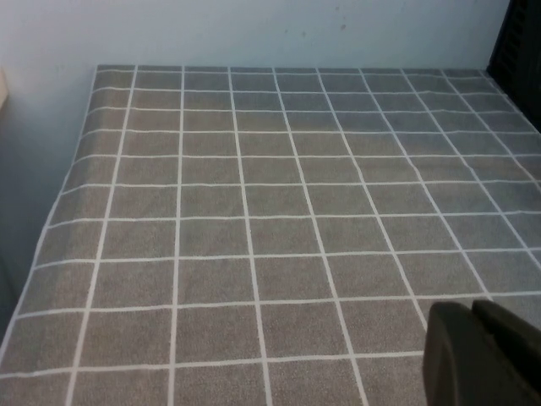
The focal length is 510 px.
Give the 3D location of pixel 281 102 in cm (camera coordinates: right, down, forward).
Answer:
(1.3, -10.3, 49.3)

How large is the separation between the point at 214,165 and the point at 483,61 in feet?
1.161

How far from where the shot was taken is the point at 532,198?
0.389 meters

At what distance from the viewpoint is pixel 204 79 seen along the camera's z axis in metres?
0.522

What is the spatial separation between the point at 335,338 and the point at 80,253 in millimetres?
165

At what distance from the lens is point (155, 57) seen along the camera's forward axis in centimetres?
53.3

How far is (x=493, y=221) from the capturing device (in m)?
0.365

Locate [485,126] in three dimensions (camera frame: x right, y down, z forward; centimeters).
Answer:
(19.9, -7.6, 46.9)

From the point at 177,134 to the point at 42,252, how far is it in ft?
0.528

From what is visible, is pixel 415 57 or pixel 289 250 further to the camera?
pixel 415 57

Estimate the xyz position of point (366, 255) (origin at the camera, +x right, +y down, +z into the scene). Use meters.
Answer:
(0.065, 0.030, 0.333)

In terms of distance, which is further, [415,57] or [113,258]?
[415,57]

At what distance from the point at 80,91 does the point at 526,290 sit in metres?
0.459

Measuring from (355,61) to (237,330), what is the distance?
1.238 feet

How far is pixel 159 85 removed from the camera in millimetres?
505

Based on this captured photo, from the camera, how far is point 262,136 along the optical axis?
0.443 metres

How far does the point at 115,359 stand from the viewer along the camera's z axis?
26.5cm

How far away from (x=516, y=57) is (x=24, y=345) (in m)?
0.512

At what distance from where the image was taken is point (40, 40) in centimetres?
50.9

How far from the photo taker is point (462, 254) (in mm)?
338
